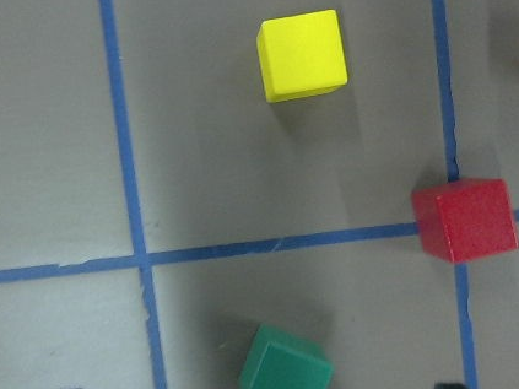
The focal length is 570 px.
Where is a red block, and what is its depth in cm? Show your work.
Location: (465, 215)
Endpoints: (420, 231), (511, 208)
Size in the image = √((511 − 420)² + (231 − 208)²) = 94 px
Actual size ≈ 6.2 cm
Distance = focal length × actual size / size in the image = 570 × 6.2 / 94 = 37.6 cm
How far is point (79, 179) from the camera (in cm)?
42.5
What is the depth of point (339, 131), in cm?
42.7
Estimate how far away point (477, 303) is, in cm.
43.7
